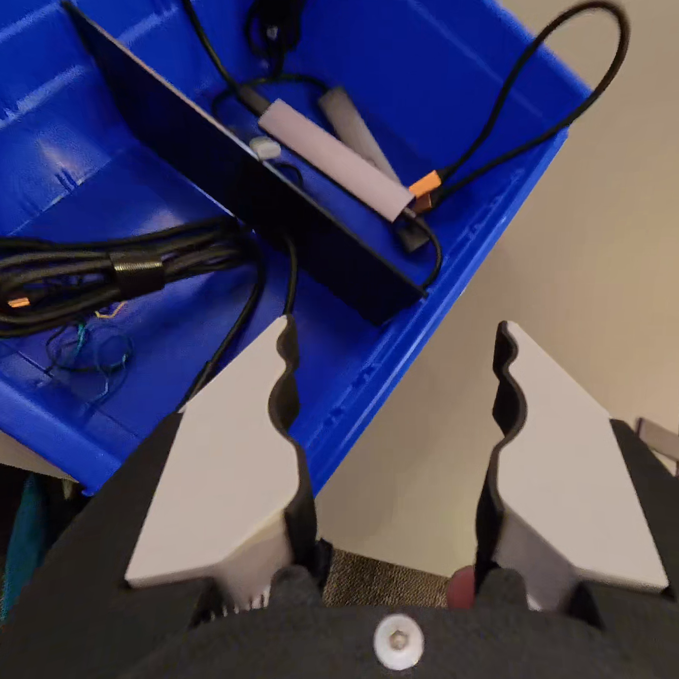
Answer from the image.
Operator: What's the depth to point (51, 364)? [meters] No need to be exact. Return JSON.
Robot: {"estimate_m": 0.23}
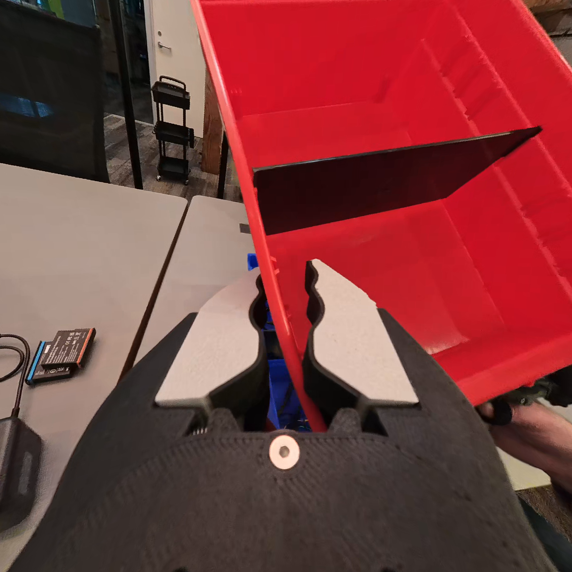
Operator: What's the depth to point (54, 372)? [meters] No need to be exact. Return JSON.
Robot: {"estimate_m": 0.29}
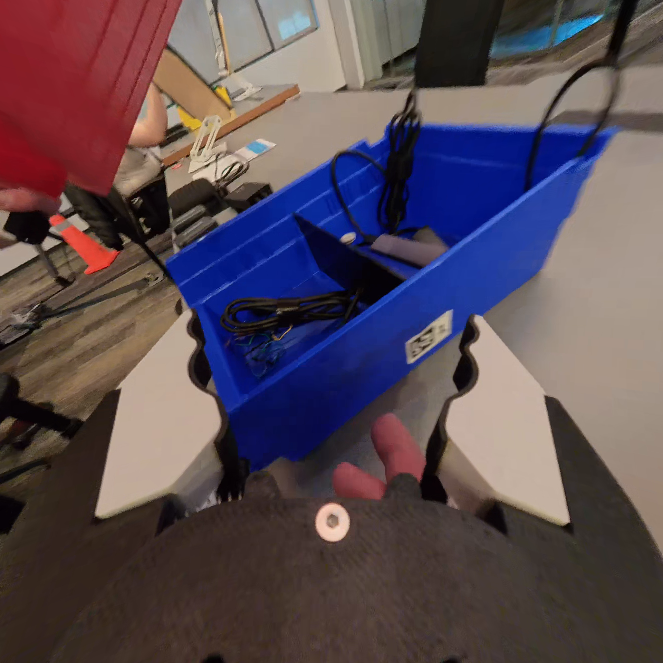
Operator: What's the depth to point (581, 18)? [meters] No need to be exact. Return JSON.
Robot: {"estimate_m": 2.61}
